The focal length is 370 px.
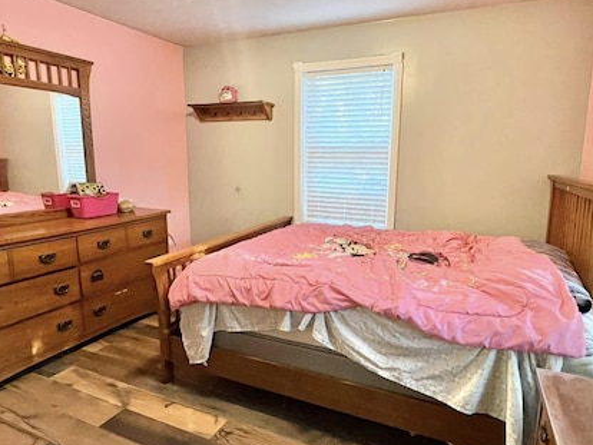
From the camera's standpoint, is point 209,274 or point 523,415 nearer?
point 523,415

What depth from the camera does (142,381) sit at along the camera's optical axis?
2181 millimetres

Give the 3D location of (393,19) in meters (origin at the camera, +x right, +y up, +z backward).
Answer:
(0.75, 1.55, -2.79)

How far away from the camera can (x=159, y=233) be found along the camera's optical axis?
3.01 metres

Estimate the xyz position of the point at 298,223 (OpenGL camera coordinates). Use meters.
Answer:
(0.03, -0.01, -3.26)

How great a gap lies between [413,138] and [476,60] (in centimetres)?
68

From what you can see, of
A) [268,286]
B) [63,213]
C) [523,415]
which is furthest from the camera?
[63,213]

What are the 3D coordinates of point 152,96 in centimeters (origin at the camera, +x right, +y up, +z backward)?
(-127, 113, -342)

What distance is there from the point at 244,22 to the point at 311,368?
2.60 metres

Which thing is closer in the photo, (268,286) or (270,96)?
(268,286)

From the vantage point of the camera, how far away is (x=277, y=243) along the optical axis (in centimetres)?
236

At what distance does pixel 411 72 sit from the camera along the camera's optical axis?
2793 mm

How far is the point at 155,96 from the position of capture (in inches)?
135

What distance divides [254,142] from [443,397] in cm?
267

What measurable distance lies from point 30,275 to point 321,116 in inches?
90.9

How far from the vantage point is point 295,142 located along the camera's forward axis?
328cm

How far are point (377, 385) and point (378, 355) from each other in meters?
0.18

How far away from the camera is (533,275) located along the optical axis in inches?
58.1

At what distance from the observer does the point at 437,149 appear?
2801 millimetres

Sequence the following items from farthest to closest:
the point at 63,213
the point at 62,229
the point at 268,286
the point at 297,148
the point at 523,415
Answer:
1. the point at 297,148
2. the point at 63,213
3. the point at 62,229
4. the point at 268,286
5. the point at 523,415

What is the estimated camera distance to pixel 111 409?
1.95 m

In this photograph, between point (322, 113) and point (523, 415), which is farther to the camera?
point (322, 113)

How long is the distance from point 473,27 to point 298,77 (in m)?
1.39
